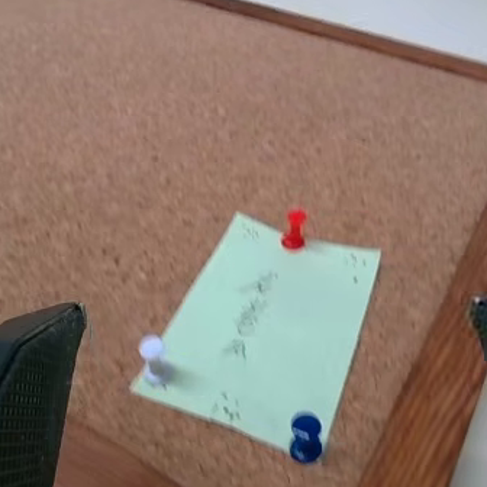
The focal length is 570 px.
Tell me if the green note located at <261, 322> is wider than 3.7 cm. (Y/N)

Y

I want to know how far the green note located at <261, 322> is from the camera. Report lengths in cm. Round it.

16 cm

